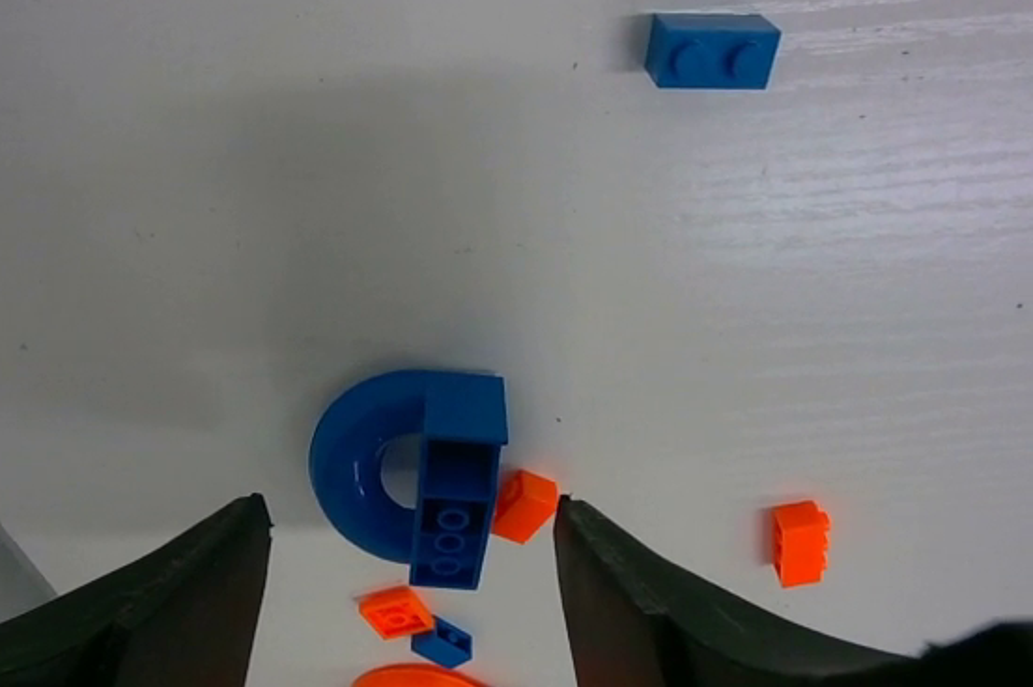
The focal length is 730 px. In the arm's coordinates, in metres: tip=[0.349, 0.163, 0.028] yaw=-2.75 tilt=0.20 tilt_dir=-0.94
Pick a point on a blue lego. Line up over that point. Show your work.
Blue lego: at (693, 49)
Where the gripper would land: (410, 502)
Error right in the picture ≈ 0.042 m
Error up in the picture ≈ 0.086 m
Picture right, in the arm's axes = (cos(yaw), sin(yaw)) = (cos(-2.75), sin(-2.75)) = (-0.924, -0.382)
Picture up, in the arm's axes = (-sin(yaw), cos(yaw)) = (0.382, -0.924)
Move = error right × picture right + error up × picture up = 0.042 × (-0.924, -0.382) + 0.086 × (0.382, -0.924) = (-0.006, -0.096) m
Target = tip + move = (0.349, 0.163) + (-0.006, -0.096) = (0.343, 0.067) m
Length of the move = √((-0.006)² + (-0.096)²) = 0.096 m
Lined up before moving (within 0.02 m)? 0.096 ≥ 0.02, so no
